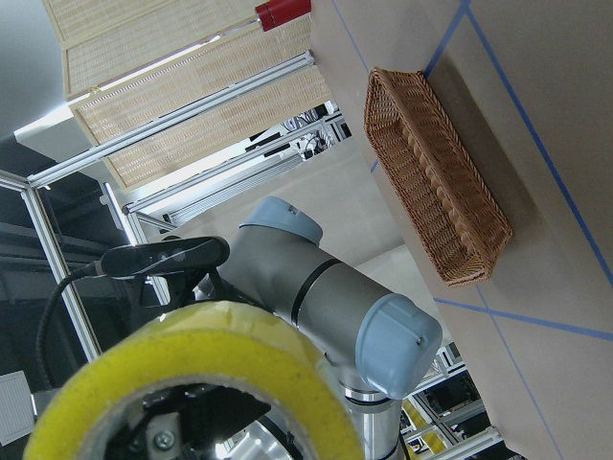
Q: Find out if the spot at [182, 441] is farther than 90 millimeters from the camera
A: Yes.
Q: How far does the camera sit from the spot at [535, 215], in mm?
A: 534 millimeters.
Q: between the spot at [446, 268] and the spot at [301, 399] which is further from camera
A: The spot at [446, 268].
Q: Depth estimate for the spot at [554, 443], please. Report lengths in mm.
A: 812 millimeters.
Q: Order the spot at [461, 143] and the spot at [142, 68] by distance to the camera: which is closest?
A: The spot at [461, 143].
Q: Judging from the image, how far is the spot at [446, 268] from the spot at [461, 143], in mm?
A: 243 millimeters.
